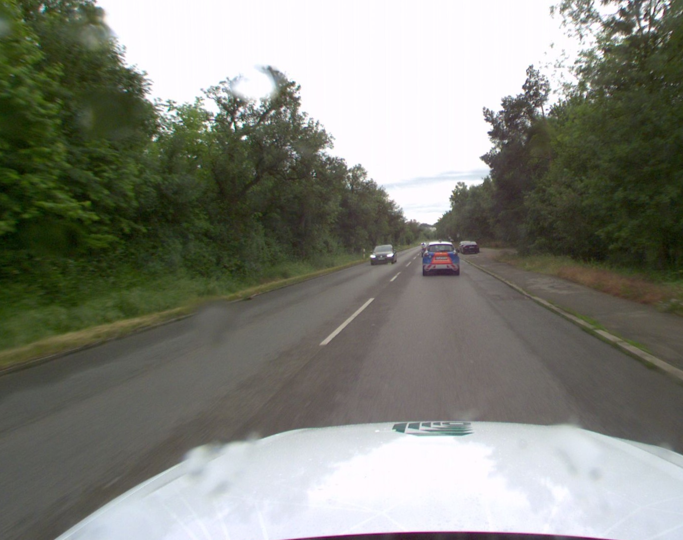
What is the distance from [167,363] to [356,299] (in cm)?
691

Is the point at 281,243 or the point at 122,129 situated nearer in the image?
the point at 122,129

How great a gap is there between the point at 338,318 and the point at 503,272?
539 inches

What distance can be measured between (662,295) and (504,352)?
469 centimetres

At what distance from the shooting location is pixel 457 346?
6.84 m

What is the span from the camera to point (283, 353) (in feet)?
23.4

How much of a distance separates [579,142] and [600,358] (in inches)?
413

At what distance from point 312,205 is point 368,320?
83.6 feet

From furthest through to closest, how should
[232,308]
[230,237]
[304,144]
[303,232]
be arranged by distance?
[303,232], [230,237], [304,144], [232,308]

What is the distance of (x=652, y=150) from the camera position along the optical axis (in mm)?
12075

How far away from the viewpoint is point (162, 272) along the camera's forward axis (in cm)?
1899

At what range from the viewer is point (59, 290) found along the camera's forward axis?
14306 mm

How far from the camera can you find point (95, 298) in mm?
13676

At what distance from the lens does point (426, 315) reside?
32.3 ft

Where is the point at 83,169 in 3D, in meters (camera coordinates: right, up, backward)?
(-7.19, 2.87, -15.16)

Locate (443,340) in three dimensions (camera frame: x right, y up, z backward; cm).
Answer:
(162, -107, -738)

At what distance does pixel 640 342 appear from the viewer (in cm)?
621

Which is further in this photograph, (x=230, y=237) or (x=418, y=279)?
(x=230, y=237)

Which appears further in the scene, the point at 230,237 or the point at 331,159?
the point at 331,159

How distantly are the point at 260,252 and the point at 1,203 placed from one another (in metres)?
12.2

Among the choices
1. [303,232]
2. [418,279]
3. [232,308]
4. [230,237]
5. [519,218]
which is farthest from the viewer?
[303,232]

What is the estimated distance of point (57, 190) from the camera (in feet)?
51.4

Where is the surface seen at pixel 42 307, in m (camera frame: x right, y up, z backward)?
(-6.40, -0.76, -12.04)
